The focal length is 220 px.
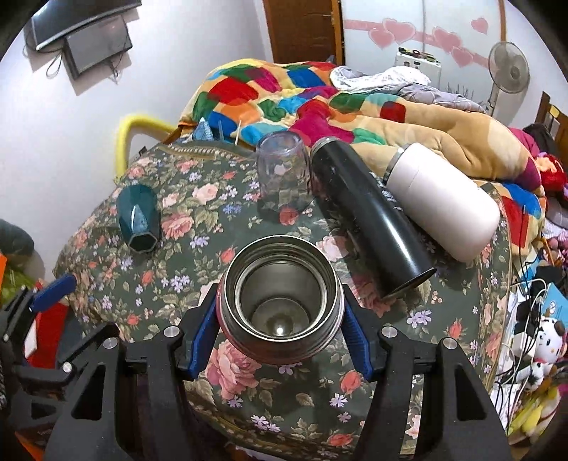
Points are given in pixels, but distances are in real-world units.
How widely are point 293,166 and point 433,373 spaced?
0.225 meters

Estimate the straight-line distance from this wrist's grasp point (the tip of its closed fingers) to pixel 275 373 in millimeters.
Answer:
108

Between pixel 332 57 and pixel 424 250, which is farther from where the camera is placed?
pixel 332 57

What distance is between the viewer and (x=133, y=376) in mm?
60

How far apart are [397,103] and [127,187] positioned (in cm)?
73.4

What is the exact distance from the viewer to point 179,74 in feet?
3.963

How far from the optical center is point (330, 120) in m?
0.557

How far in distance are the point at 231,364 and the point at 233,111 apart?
2.145 ft

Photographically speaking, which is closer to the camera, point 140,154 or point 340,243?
point 340,243

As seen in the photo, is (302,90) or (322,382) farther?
(302,90)

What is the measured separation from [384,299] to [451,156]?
460 millimetres

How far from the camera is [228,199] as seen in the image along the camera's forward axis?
0.314 meters

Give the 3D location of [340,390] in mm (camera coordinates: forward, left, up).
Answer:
(159, -59, -144)

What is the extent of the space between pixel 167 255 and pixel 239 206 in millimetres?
124

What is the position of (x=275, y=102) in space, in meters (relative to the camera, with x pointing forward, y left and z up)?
(0.686, 0.006, 0.473)

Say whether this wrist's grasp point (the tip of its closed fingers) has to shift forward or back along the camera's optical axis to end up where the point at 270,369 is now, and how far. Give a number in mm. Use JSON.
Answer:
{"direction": "forward", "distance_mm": 53}

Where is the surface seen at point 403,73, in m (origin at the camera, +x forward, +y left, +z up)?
(0.597, -0.513, 0.654)

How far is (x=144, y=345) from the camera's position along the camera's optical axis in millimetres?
65

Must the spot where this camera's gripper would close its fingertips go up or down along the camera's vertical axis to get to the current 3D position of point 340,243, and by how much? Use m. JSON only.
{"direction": "up", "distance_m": 0.027}

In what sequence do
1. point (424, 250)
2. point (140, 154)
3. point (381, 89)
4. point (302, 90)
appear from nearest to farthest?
point (424, 250) → point (381, 89) → point (302, 90) → point (140, 154)

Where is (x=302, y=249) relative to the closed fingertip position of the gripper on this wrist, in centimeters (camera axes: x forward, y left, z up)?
(-2.0, -1.2, 2.9)

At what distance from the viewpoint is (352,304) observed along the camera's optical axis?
0.097 m

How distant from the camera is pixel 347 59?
1.424 metres

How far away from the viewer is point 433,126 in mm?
443

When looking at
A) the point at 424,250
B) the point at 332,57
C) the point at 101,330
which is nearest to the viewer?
the point at 101,330

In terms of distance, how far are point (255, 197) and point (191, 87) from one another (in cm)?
168.7

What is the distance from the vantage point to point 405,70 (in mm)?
615
